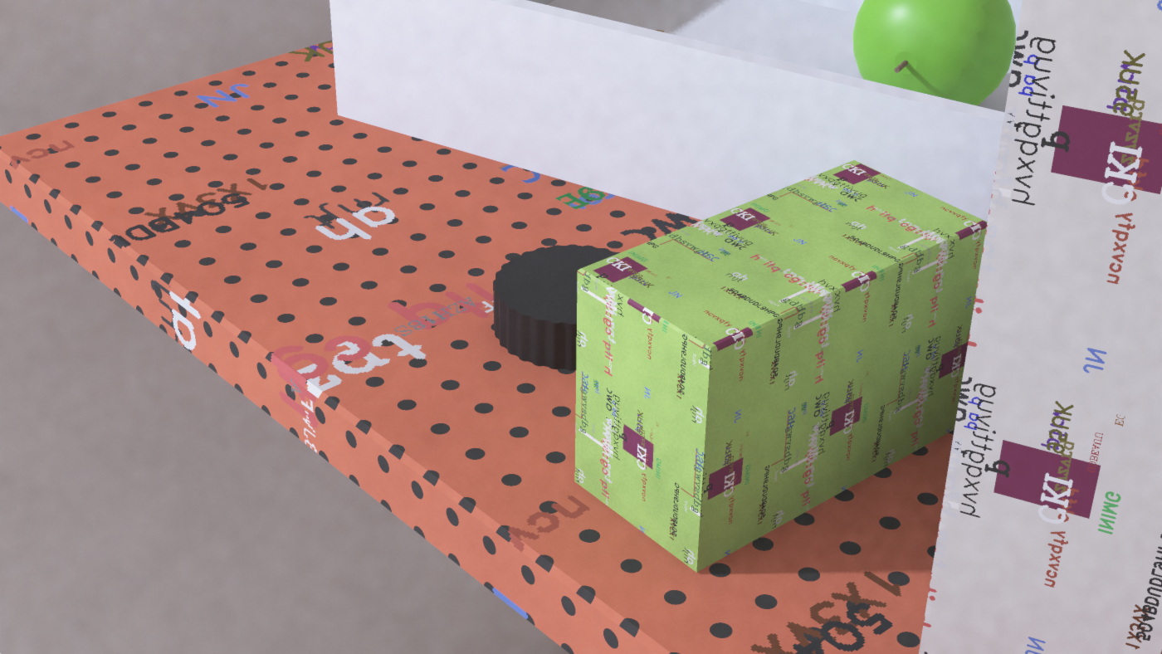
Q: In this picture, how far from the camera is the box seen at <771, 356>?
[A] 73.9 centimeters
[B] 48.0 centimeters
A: B
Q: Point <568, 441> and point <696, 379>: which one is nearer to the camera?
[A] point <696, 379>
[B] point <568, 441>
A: A
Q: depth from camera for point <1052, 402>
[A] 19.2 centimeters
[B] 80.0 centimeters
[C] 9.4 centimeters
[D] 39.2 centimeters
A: D
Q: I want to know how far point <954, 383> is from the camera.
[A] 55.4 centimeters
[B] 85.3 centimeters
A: A
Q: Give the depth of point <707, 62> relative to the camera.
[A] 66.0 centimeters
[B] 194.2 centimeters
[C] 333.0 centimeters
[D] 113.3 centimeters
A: A
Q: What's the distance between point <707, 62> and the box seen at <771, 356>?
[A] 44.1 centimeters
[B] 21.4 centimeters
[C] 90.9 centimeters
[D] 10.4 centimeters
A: B
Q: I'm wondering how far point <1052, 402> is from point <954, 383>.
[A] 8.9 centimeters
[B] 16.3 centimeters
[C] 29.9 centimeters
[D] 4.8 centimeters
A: B
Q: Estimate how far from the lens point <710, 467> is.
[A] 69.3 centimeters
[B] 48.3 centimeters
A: B
